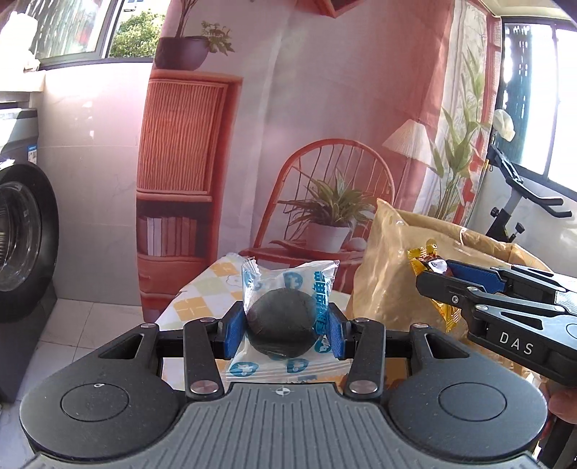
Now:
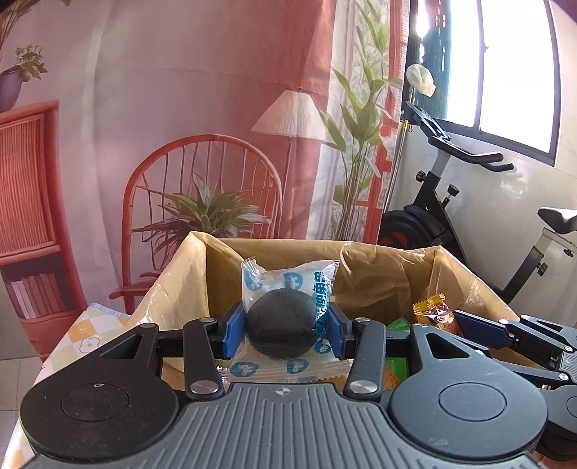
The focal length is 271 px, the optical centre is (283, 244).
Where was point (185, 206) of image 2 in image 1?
[324, 193]
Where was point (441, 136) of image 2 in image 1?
[515, 178]
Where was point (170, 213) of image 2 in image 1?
[311, 194]
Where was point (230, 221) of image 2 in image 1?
[353, 213]
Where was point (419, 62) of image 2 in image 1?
[503, 108]
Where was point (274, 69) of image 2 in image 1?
[403, 100]
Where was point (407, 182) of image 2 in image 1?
[481, 215]
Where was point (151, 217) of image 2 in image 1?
[296, 194]
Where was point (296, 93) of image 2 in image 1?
[416, 123]
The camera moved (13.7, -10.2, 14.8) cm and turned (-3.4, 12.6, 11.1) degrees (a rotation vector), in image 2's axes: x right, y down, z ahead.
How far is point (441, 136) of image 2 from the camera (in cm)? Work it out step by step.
In image 1: (515, 178)
Lens distortion: too large to triangulate
Estimated depth ≈ 94.4 cm
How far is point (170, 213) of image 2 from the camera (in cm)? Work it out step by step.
In image 1: (311, 194)
Lens distortion: too large to triangulate
Estimated depth ≈ 55.1 cm
